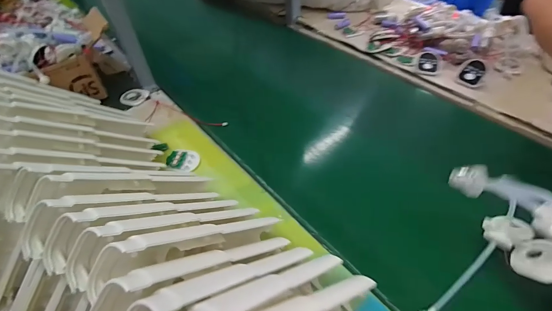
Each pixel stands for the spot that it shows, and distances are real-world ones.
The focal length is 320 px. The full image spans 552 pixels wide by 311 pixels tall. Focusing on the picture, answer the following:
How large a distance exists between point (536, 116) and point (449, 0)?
1.937ft

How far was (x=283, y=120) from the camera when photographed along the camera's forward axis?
0.908 meters

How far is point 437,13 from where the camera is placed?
2.601 ft

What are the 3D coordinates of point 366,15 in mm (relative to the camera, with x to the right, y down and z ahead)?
(249, -383, 890)

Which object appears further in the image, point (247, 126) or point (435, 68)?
point (247, 126)

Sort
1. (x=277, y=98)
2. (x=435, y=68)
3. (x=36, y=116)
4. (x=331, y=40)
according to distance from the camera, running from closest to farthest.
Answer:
(x=36, y=116) → (x=435, y=68) → (x=331, y=40) → (x=277, y=98)

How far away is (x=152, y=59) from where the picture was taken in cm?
68.5

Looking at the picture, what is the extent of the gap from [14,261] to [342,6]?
0.891 m

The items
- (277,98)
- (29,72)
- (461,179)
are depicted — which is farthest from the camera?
(277,98)

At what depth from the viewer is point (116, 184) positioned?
0.355m

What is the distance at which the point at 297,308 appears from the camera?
26.3 cm

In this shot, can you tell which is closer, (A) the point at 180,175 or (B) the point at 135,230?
(B) the point at 135,230

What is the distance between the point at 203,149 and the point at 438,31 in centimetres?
60.0

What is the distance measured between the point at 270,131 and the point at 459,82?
0.456 meters

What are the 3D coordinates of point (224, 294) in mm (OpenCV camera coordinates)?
(-41, 111, 259)

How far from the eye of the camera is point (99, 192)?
1.151ft

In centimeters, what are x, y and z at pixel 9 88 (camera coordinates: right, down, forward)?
(-33.3, -8.4, 40.5)

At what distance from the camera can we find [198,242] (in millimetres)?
312

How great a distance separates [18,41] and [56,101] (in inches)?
8.07

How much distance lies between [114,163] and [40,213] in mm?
127

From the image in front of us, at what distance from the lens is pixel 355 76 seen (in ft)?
3.205

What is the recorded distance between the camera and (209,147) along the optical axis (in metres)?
0.540

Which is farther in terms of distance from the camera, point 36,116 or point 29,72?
point 29,72
